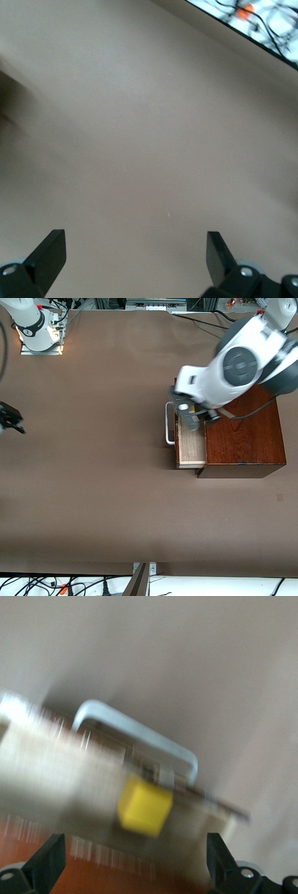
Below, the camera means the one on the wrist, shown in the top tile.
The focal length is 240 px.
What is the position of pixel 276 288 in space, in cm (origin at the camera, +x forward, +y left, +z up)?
(9.9, -5.4, -5.9)

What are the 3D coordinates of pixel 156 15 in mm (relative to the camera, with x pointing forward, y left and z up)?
(566, -17, 315)

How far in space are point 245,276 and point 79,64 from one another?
0.59 meters

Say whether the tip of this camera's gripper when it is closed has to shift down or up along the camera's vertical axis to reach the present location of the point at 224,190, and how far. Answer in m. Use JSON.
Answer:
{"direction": "down", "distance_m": 0.037}

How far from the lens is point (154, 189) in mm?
571

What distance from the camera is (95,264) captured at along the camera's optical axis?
0.59 m

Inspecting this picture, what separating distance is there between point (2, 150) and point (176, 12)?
0.55 m

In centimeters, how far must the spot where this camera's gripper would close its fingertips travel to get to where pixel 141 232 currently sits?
43.5

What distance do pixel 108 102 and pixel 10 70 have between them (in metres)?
0.27

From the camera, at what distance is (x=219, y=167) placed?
552mm

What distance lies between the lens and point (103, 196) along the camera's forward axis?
0.59m

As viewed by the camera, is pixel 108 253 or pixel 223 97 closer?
pixel 223 97

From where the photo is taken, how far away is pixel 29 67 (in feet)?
1.99

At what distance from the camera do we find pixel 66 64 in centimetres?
59.5

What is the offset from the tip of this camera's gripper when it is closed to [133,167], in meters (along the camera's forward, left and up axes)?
(0.413, 0.031, 0.015)

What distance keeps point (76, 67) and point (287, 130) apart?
52.0 cm

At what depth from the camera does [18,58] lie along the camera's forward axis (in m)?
0.61

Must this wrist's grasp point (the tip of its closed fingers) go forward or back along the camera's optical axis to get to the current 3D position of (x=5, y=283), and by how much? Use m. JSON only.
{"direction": "back", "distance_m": 0.064}

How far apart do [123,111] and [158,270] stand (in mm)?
388

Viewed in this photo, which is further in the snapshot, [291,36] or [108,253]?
[108,253]

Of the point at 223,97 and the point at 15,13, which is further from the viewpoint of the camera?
the point at 15,13

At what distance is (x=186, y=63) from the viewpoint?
0.56 meters

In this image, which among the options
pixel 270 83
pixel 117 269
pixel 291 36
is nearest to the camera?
pixel 291 36

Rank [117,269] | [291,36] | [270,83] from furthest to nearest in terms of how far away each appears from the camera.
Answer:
[117,269] > [270,83] > [291,36]

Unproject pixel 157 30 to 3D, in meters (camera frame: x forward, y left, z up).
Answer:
(0.566, -0.020, 0.281)

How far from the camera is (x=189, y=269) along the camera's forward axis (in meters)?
0.56

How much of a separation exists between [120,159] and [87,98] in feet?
0.56
